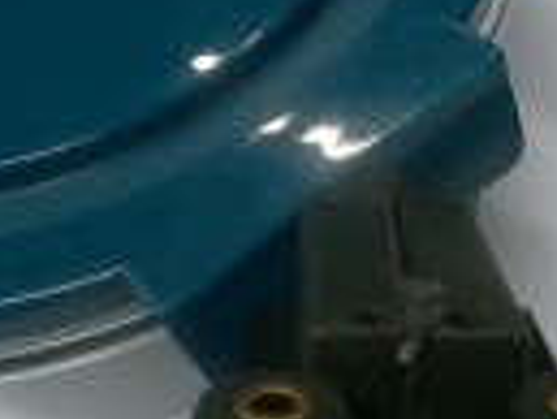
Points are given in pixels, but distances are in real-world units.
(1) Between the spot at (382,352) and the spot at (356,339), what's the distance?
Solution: 0.002 m
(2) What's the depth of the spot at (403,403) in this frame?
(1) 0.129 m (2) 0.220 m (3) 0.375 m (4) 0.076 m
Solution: 4
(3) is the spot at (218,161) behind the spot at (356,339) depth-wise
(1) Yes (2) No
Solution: 1
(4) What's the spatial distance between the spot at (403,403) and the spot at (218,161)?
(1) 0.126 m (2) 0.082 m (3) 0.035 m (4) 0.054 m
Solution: 3
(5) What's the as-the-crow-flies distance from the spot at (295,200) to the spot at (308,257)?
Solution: 0.010 m
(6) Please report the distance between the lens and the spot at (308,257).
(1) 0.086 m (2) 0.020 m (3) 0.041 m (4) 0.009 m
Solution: 1
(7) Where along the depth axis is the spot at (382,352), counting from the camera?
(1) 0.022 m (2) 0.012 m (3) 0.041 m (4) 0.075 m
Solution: 4
